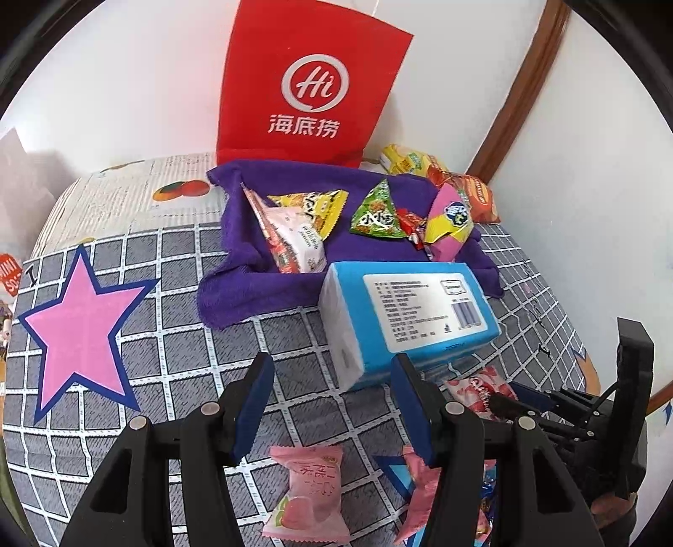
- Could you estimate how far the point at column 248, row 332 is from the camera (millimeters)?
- 205 millimeters
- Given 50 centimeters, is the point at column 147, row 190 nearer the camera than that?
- yes
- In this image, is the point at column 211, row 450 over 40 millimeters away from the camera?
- yes
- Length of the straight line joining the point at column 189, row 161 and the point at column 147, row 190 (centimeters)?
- 9.8 centimeters
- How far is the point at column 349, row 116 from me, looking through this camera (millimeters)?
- 297 millimeters
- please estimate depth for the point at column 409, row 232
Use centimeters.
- 32.7 centimeters
